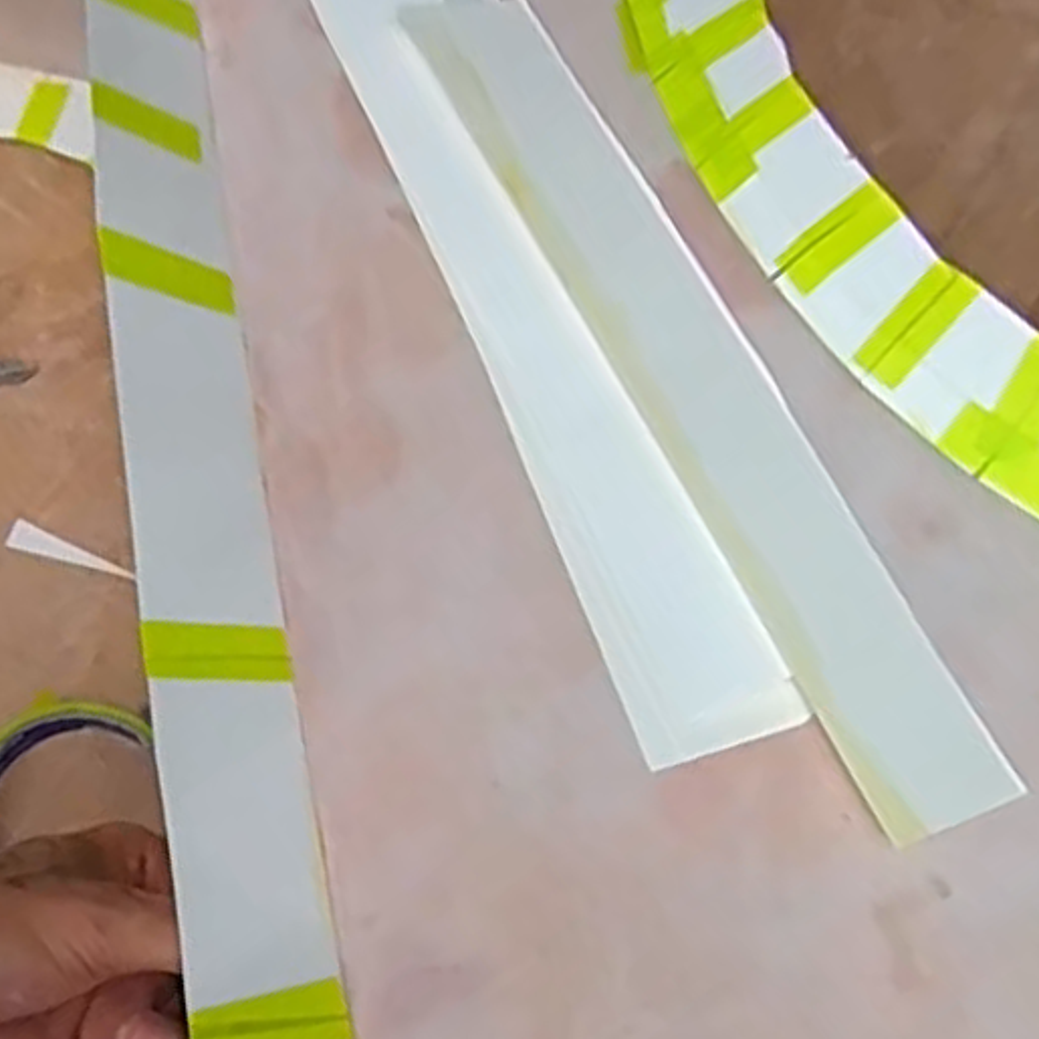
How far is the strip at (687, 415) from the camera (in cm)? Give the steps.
Edge pixels: (454, 4), (963, 821)
True size ~ 31.7 cm
Size in pixels = sqrt((963 - 454)**2 + (821 - 4)**2) = 963 px
Focal length ~ 1240 px
Distance = focal length * true size / size in pixels = 1240 * 31.7 / 963 = 40.8 cm
